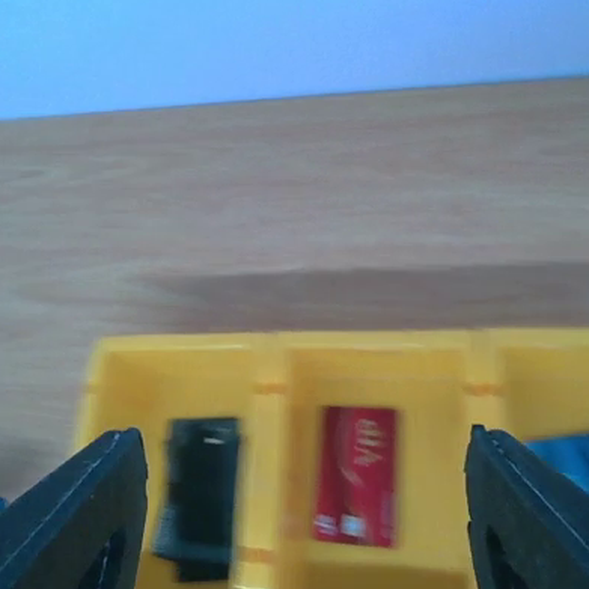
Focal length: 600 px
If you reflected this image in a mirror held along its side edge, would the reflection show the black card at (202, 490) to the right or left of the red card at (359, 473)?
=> right
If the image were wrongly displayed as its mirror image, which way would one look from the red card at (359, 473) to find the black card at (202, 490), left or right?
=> right
